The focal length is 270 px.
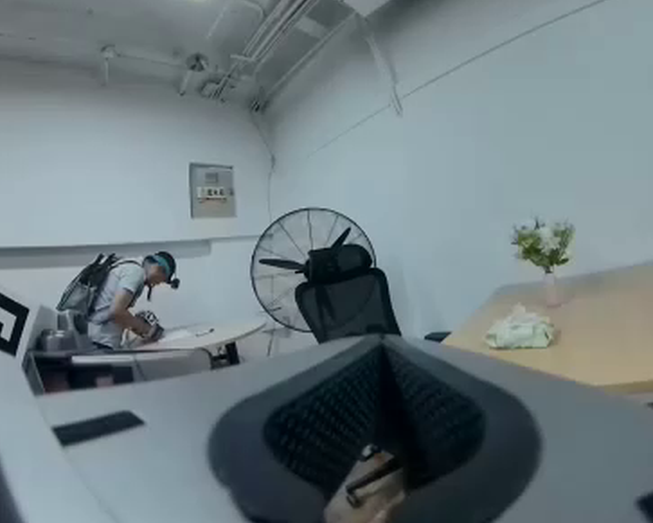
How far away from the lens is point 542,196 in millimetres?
1067

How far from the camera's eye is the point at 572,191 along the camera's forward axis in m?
0.941

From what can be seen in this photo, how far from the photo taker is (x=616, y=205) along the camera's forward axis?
794 millimetres

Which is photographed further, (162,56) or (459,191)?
(162,56)

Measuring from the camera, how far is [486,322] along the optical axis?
0.870 m

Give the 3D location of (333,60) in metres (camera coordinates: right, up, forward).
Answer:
(-0.014, 1.822, 2.083)

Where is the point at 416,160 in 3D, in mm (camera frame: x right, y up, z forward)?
(576, 656, 1621)

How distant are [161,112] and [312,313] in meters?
2.510

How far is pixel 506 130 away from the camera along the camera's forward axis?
44.75 inches

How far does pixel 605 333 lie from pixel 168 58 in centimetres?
334.5

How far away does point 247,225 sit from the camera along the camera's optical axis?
2.836 m

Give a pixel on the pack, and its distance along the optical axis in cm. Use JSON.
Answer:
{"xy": [520, 326], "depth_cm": 60.7}

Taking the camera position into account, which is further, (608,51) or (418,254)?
(418,254)

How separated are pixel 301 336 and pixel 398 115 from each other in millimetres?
2214

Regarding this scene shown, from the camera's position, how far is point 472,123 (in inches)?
50.41

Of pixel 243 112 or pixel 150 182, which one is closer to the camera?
pixel 150 182

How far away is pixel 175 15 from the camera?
1.603 m

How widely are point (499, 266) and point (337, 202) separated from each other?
4.597ft
